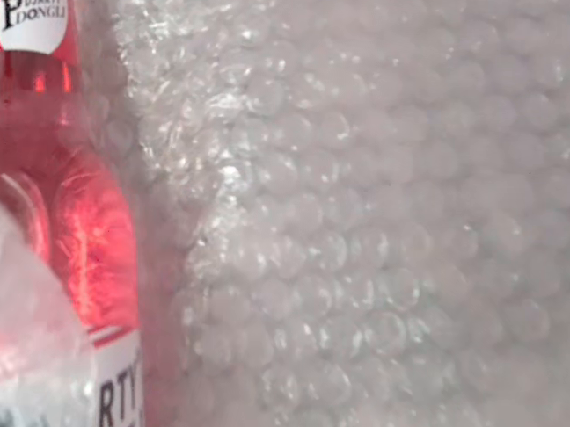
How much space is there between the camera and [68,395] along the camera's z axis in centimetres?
9.8

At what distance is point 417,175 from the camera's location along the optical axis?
181 millimetres

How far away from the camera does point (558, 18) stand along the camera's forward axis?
200mm

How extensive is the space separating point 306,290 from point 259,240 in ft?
0.054

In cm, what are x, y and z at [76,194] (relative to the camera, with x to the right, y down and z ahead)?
(-4.3, -0.3, 12.0)

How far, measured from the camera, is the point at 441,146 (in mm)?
184

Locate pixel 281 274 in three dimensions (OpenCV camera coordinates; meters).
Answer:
(-0.003, 0.015, 0.167)

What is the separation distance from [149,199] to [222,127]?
0.094 feet

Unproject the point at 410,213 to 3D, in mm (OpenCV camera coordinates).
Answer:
(30, -1, 179)

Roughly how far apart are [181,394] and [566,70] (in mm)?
134

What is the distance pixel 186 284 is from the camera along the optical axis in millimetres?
161

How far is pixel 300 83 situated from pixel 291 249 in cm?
4.5

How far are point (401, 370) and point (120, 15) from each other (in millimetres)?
118

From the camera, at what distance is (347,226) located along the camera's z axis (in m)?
0.174

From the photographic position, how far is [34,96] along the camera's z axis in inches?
4.92

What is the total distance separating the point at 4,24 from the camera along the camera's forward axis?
127 millimetres

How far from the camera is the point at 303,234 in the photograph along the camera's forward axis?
6.73 inches

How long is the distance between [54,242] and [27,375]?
1.03 inches
